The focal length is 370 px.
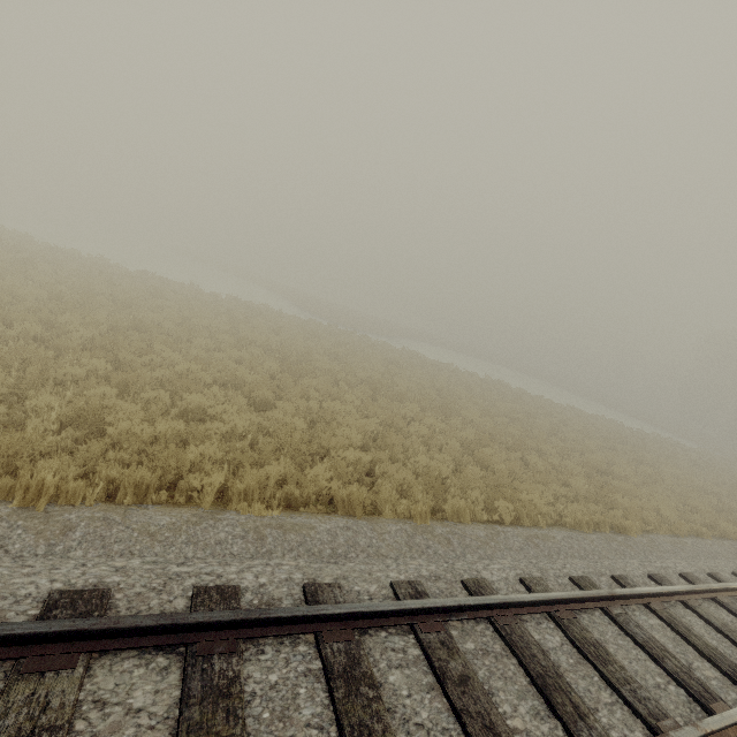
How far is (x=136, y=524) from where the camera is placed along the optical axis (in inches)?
165

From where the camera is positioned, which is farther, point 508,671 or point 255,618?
point 508,671

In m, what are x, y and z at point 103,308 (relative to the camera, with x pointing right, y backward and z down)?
(-9.31, -12.93, -2.12)

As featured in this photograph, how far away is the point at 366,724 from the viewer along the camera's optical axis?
2.82m

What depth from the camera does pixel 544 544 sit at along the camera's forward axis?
269 inches

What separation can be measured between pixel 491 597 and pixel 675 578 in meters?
5.14

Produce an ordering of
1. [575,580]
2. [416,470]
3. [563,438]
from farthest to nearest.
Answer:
[563,438] > [416,470] > [575,580]

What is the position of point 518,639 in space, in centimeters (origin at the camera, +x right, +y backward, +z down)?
(169, -414, 304)

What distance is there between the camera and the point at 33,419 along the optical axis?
222 inches

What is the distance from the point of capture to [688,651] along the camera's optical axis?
16.5 feet

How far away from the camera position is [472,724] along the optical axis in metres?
3.08

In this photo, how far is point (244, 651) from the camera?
3.11 metres

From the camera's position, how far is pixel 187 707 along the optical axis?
8.39 ft

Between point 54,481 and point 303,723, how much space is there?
3.79 meters

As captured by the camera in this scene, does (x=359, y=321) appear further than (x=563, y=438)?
Yes

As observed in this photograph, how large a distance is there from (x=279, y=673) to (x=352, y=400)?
974 cm

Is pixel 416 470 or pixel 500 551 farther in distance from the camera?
pixel 416 470

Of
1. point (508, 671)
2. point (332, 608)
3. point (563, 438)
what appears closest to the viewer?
point (332, 608)

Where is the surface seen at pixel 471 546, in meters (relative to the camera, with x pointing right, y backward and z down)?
(1.67, -5.99, 2.89)
